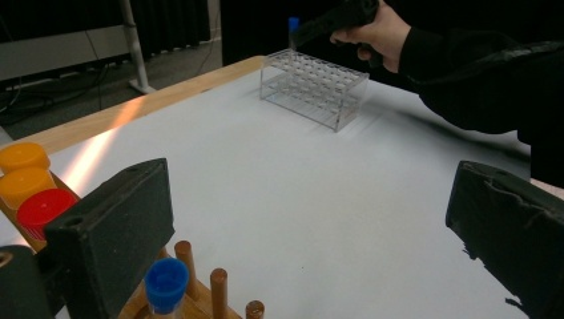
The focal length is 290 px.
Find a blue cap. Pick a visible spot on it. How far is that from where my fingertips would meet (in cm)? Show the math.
Where the fingertips would meet: pixel (306, 179), depth ≈ 11.4 cm
Blue cap: pixel (166, 274), depth ≈ 15.5 cm
Forward = object depth - fingertip depth = 15.5 - 11.4 = 4.1 cm
Right of the fingertips ≈ -7.2 cm
Down from the fingertips ≈ 5.4 cm
Distance = sqrt(forward^2 + right^2 + down^2) = sqrt(4.1^2 + (-7.2)^2 + 5.4^2) = 9.9 cm
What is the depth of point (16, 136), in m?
1.376
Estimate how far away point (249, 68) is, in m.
0.672
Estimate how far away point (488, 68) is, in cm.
36.2
